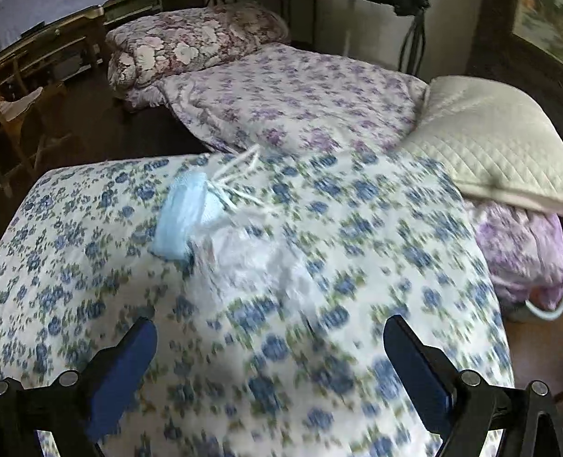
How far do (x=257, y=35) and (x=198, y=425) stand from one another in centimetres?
137.9

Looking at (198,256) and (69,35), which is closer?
(198,256)

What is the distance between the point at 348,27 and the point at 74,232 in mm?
1446

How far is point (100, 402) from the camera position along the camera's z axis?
2.22 inches

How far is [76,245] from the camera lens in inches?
7.71

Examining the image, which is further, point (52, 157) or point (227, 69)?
point (52, 157)

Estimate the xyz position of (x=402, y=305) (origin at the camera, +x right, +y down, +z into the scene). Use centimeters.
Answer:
(7.9, 4.9, 16.7)

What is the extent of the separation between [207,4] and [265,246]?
2.411 metres

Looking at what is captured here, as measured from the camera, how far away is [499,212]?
334 mm

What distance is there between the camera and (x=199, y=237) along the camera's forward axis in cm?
16.6

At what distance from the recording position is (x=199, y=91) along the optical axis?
771 mm

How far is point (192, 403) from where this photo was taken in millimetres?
130

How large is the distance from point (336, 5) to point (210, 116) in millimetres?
1067

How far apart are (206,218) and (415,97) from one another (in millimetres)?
879

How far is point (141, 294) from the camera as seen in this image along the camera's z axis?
0.172 m

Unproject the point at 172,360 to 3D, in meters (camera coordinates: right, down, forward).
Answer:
(-0.064, 0.078, 0.146)

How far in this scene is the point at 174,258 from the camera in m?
0.178

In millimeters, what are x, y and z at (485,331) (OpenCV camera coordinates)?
(142, 69, 149)

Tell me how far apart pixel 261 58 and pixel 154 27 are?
492mm

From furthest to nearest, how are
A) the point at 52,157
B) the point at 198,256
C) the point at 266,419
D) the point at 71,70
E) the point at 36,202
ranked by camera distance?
the point at 71,70 → the point at 52,157 → the point at 36,202 → the point at 198,256 → the point at 266,419

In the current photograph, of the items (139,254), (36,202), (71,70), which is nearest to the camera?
(139,254)

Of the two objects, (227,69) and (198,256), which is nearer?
(198,256)

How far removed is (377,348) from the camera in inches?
5.93
